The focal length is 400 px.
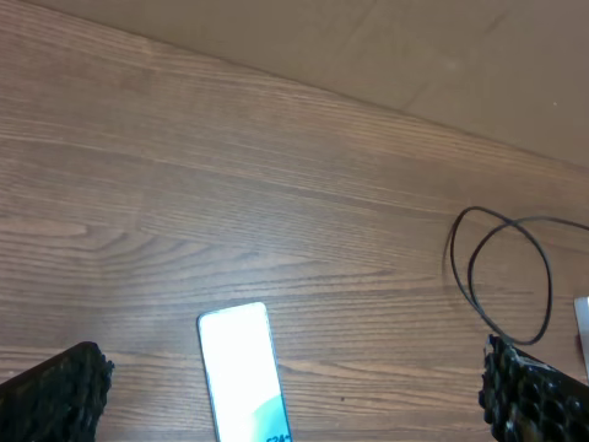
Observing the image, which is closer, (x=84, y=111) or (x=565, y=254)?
(x=84, y=111)

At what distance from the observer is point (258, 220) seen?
488 mm

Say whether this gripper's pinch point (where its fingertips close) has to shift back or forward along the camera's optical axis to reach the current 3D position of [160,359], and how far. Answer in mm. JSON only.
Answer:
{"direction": "forward", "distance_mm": 311}

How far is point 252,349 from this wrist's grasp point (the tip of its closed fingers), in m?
0.357

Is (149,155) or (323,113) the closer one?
(149,155)

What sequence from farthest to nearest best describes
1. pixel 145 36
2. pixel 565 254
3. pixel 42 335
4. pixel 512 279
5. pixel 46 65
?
pixel 565 254
pixel 512 279
pixel 145 36
pixel 46 65
pixel 42 335

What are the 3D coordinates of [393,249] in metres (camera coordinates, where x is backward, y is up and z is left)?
(-0.546, -0.040, -0.135)

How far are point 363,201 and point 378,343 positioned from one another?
0.187 m

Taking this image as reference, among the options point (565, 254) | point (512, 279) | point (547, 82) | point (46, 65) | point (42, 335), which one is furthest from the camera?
point (565, 254)

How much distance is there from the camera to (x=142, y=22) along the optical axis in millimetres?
482

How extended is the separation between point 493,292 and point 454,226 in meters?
0.114

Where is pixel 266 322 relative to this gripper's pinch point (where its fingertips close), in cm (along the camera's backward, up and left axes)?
(-35.3, -8.0, 3.1)

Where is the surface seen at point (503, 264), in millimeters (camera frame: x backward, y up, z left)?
(-612, -68, -325)

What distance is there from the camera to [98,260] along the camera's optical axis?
1.352ft

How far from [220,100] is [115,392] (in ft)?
1.167

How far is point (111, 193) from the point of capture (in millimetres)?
435

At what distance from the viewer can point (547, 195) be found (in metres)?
0.695

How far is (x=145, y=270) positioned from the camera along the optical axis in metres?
0.425

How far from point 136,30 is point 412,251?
1.509 feet

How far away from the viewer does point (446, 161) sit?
0.630m

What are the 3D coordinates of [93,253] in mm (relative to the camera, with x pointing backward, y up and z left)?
(-413, -34, 207)

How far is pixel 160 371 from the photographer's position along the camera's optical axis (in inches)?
15.87

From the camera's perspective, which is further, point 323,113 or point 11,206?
point 323,113

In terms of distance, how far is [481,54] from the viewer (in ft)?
1.659

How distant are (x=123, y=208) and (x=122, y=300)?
0.325 ft

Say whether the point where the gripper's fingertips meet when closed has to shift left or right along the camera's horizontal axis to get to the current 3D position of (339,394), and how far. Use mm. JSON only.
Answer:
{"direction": "right", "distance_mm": 52}

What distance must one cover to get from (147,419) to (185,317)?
0.102 metres
